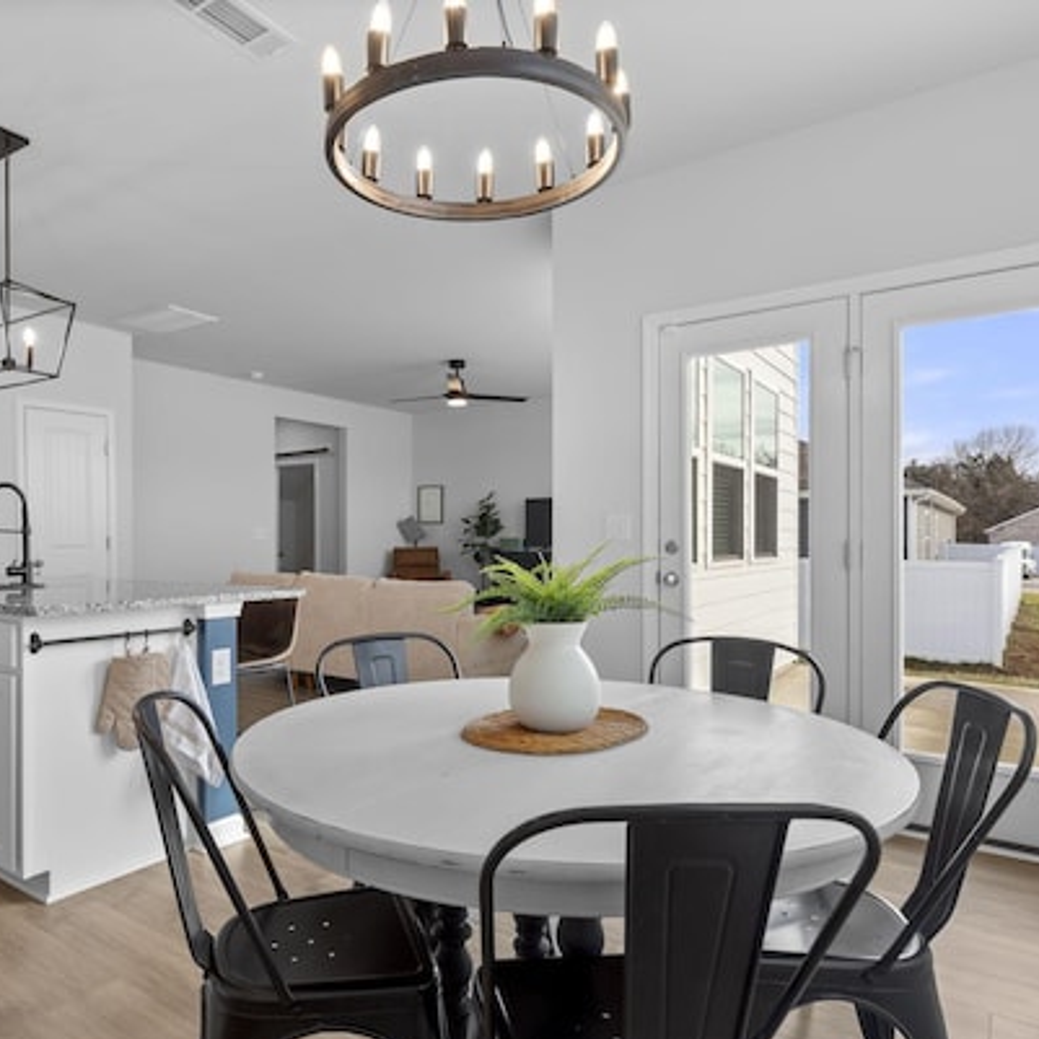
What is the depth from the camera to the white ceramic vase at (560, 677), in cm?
157.2
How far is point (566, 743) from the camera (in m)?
1.541
